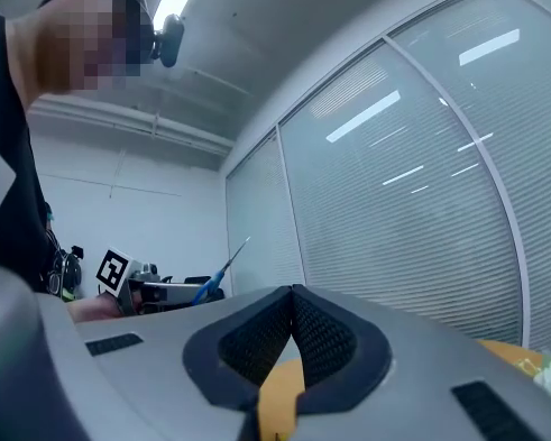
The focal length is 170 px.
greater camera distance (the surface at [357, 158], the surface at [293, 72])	the surface at [293, 72]
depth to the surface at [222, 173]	229 centimetres
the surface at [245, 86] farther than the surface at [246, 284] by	30 centimetres
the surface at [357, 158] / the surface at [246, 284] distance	147 centimetres
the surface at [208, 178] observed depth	227 centimetres
